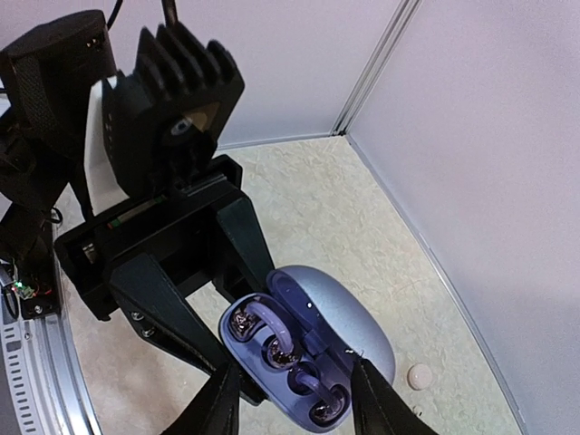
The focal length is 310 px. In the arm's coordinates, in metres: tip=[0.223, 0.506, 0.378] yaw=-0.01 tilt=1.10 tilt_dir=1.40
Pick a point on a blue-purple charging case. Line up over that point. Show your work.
Blue-purple charging case: pixel (329, 323)
Where the gripper would land: (289, 377)
Offset right in the picture ≈ 0.008 m
Offset up in the picture ≈ 0.015 m
Picture right, in the arm's axes = (cos(yaw), sin(yaw)) = (cos(-0.01), sin(-0.01)) = (1.000, -0.010)
Picture up, in the arm's axes = (-sin(yaw), cos(yaw)) = (0.010, 1.000)
Move = offset right × picture right + offset up × picture up = 0.008 × (1.000, -0.010) + 0.015 × (0.010, 1.000) = (0.008, 0.015) m
Goal = tip + move = (0.223, 0.506) + (0.008, 0.015) = (0.231, 0.521) m
Distance to move = √(0.008² + 0.015²) = 0.017 m
Lined up already (within 0.02 m)? 0.017 < 0.02, so yes
